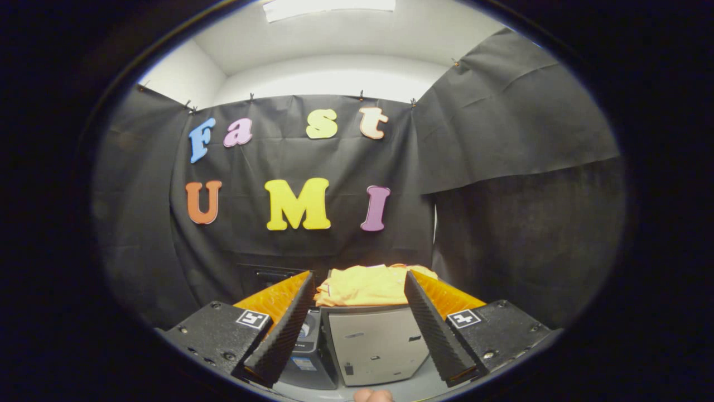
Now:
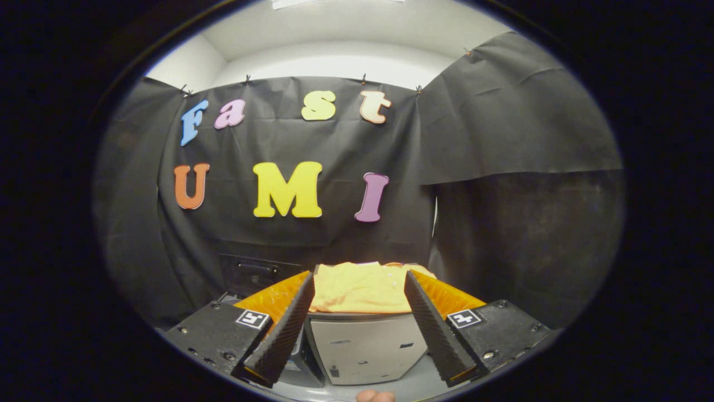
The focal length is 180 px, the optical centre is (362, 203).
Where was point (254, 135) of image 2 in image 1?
[263, 154]
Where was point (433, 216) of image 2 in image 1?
[433, 223]
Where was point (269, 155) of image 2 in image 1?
[278, 173]
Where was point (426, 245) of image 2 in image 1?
[428, 250]
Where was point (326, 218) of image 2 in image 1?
[335, 229]
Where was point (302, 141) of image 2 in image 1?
[308, 159]
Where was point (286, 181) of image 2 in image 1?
[297, 196]
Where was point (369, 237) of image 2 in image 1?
[375, 245]
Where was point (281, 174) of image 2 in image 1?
[292, 190]
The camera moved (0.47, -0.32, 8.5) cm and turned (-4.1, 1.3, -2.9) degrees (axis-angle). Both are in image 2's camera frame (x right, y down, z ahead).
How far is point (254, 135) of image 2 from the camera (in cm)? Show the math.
Match in image 1: (263, 154)
Lens distortion: too large to triangulate
Depth ≈ 77.7 cm
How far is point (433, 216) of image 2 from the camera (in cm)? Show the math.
Match in image 1: (433, 223)
Lens distortion: small
With the camera's turn undone = (433, 223) rotated by (4.1, -1.3, 2.9) degrees = (427, 213)
Disparity in x = 427 - 433 = -6 px, too small to triangulate
Depth ≈ 91.4 cm
